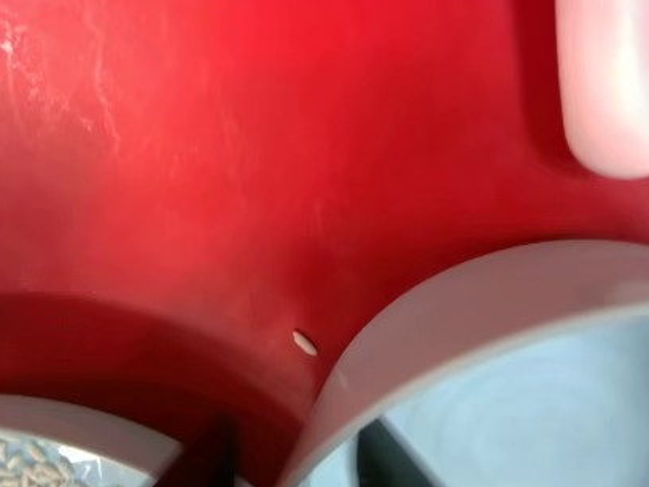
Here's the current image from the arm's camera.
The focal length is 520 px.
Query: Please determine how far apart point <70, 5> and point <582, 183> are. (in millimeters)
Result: 99 mm
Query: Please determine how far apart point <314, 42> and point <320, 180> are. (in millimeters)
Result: 25 mm
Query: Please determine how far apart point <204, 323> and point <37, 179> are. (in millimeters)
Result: 46 mm
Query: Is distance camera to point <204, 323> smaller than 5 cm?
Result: no
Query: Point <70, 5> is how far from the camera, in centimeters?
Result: 9.0 cm
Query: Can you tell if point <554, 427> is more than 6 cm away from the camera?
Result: yes
